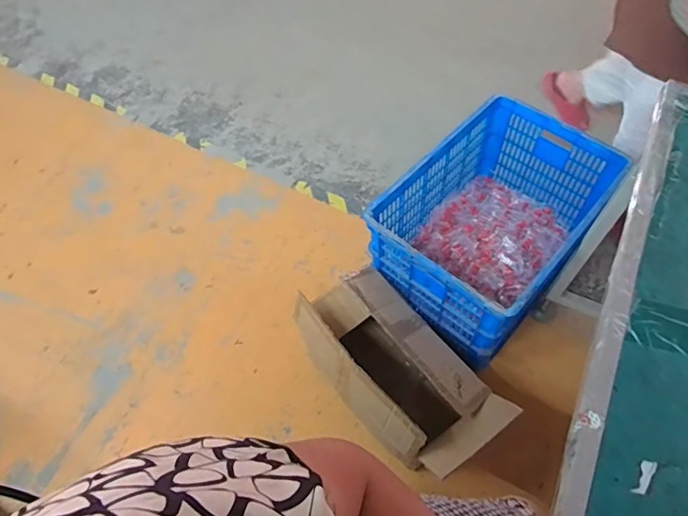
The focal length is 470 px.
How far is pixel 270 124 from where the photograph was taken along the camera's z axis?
1.95 m

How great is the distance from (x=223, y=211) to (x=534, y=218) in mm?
1063

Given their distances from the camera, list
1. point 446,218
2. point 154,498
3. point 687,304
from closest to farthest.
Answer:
point 154,498 → point 687,304 → point 446,218

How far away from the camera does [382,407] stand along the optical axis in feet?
3.41

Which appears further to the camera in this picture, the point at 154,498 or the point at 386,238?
the point at 386,238

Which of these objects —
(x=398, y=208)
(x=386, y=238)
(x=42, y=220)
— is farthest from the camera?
(x=42, y=220)

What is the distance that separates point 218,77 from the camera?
7.084 feet

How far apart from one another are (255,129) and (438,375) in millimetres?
1303

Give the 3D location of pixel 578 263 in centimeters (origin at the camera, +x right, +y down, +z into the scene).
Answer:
(58.7, 1.5, 113.8)

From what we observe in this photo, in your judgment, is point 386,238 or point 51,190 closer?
point 386,238

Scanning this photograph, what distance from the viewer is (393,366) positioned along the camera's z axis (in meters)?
1.31

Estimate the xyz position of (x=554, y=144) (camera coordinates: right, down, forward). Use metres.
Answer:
(0.635, -0.342, 1.373)

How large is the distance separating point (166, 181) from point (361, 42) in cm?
112.7

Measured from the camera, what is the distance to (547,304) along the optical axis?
136.6cm

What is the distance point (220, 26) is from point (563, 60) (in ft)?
5.27

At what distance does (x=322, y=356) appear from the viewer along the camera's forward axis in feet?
3.70

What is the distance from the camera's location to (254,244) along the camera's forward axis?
5.276 feet

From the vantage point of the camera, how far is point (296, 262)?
1570mm

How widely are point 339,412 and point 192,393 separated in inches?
16.92

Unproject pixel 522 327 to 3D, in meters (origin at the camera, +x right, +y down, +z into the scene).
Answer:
(0.533, 0.209, 1.372)

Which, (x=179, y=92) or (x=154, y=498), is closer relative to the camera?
(x=154, y=498)

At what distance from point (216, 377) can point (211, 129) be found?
1.05 meters

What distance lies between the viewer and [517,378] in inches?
49.97
